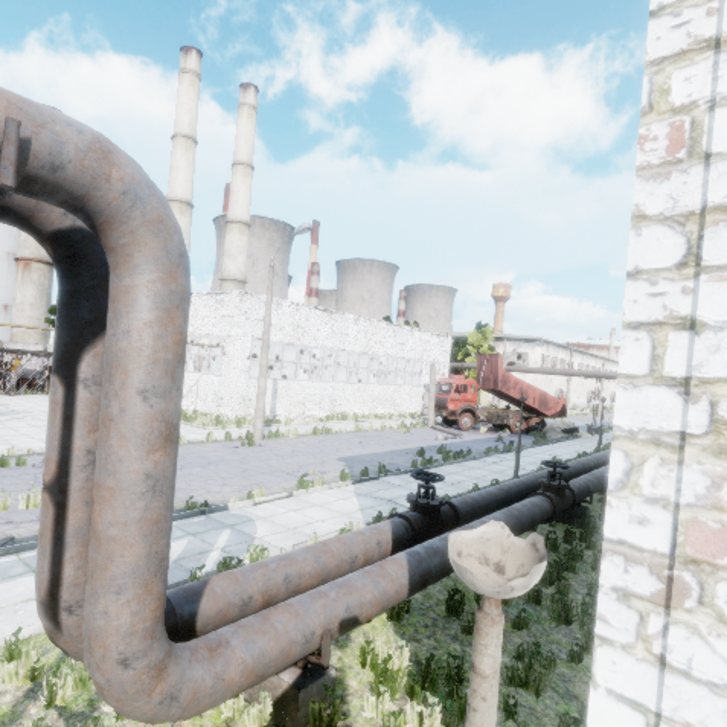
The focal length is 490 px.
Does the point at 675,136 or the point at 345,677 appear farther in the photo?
the point at 345,677

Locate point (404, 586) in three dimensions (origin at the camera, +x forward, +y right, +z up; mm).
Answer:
(6434, 535, -2961)

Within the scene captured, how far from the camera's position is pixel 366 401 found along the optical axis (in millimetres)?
39223

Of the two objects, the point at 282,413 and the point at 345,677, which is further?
the point at 282,413

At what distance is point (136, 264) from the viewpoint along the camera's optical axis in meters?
3.48

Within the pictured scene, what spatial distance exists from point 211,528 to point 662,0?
11.2m

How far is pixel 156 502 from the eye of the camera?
3.60 metres

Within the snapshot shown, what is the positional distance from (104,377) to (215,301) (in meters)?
28.0

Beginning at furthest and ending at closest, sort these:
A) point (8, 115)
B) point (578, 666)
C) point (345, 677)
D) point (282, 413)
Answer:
point (282, 413)
point (578, 666)
point (345, 677)
point (8, 115)

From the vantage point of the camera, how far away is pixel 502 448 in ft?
92.4

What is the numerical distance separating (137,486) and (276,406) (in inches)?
1125

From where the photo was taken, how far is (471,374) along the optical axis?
175 ft

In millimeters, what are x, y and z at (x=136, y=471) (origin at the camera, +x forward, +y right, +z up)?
(3496, -1663, -795)

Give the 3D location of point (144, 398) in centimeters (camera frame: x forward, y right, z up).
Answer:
(351, -161, -26)

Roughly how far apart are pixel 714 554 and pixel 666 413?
629mm

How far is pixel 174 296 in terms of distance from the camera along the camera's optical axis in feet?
11.9

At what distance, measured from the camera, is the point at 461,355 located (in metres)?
54.6

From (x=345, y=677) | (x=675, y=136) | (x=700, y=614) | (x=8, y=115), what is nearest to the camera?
(x=700, y=614)

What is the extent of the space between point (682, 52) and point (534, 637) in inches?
304

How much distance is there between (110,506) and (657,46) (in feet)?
14.1

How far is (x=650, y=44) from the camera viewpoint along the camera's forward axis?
8.08ft

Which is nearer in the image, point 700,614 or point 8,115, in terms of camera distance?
point 700,614

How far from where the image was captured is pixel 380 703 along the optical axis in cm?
543
